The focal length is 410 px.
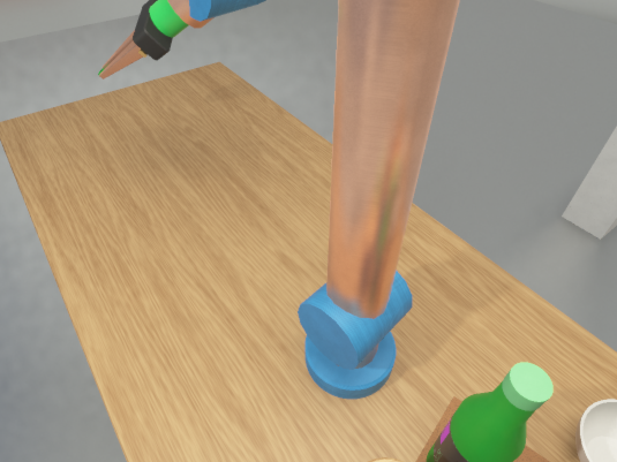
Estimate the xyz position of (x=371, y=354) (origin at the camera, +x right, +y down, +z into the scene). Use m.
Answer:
(0.079, 0.153, 0.500)

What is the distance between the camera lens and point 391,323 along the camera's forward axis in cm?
45.2

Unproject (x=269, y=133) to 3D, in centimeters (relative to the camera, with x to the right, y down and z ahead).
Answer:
(-9.1, -22.9, 95.6)

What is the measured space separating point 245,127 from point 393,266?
2.275ft

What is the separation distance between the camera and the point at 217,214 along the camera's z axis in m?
0.761

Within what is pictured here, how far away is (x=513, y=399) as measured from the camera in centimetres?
29.4

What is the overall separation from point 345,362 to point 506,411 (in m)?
0.181

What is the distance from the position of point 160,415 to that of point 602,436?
53.6 cm

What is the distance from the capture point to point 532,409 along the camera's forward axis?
0.292 m

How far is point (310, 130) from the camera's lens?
0.963 meters

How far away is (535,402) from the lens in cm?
28.4

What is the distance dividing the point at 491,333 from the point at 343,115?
1.481ft

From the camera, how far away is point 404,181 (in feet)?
0.989

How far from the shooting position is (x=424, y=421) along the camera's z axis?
49.8 centimetres

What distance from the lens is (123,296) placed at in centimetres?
63.3

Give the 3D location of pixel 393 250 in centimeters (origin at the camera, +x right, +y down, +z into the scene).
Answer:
(7.7, 1.8, 36.2)
